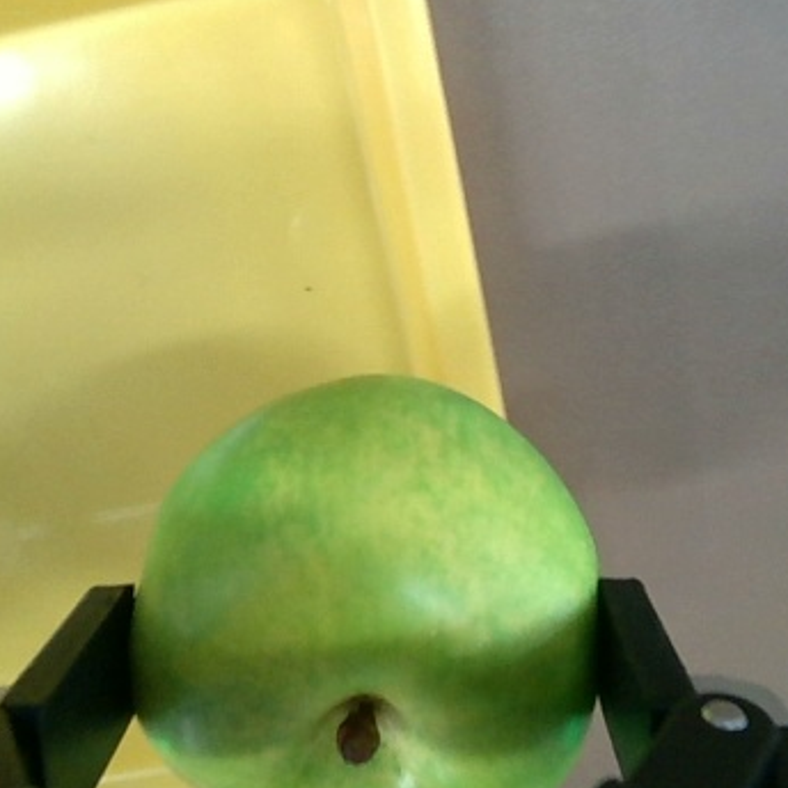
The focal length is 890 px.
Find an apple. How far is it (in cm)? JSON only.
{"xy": [367, 599], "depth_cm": 12.4}
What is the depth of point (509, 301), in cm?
26.5
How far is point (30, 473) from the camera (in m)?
0.277
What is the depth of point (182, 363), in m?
0.265
